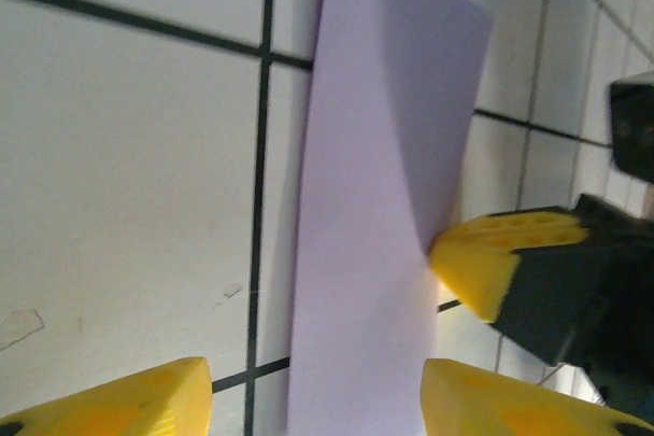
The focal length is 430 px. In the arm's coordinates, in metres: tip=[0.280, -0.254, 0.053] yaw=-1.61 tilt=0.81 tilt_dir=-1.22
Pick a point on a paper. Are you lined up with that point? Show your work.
Paper: pixel (401, 43)
Where the gripper would land, going straight down: (209, 320)
Offset right in the picture ~ 0.087 m
Offset up in the picture ~ 0.089 m
Picture right, in the arm's axes = (cos(yaw), sin(yaw)) = (cos(-1.61), sin(-1.61)) = (-0.039, -0.999)
Picture up, in the arm's axes = (-sin(yaw), cos(yaw)) = (0.999, -0.039)
Move = offset right * picture right + offset up * picture up = 0.087 * (-0.039, -0.999) + 0.089 * (0.999, -0.039) = (0.086, -0.090) m
Goal = tip + move = (0.280, -0.254) + (0.086, -0.090) = (0.366, -0.344) m
Length of the move = sqrt(0.086**2 + (-0.090)**2) = 0.124 m
Lined up (within 0.02 m)? 0.124 >= 0.02, so no
